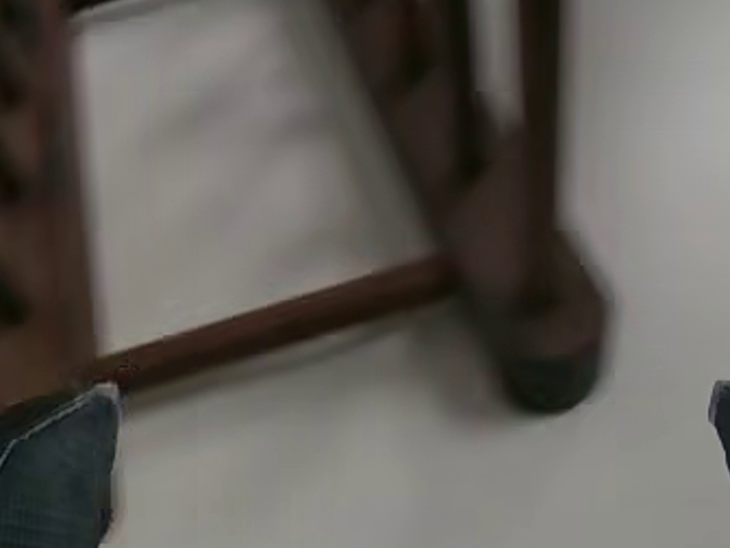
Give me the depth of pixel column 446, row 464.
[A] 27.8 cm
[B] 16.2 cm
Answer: B
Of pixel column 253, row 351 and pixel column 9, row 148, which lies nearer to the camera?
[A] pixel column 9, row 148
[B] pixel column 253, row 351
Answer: B
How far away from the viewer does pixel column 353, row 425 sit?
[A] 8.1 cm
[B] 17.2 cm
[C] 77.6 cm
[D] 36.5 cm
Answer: B
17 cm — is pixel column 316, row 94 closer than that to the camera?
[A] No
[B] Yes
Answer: A
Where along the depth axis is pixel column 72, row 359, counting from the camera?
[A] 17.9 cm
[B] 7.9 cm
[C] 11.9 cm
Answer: A
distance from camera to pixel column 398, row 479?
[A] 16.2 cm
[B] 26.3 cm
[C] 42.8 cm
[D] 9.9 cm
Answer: A
